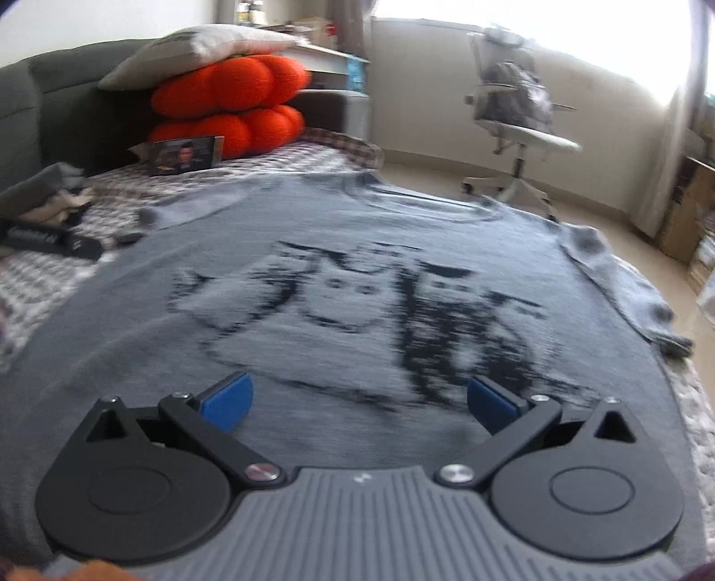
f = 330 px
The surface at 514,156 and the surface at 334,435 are 2229 mm apart.
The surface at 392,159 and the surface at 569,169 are 1256 mm apart.
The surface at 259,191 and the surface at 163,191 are 210 mm apart.
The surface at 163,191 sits 439 mm from the camera.
